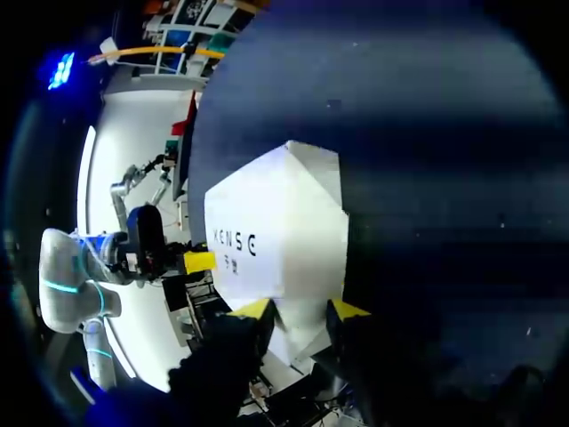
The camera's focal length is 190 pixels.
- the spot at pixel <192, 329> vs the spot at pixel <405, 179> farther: spot at pixel <192, 329>
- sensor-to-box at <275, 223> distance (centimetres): 10
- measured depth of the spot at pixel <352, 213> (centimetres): 12
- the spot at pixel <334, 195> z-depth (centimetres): 11
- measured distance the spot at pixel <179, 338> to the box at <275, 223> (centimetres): 380
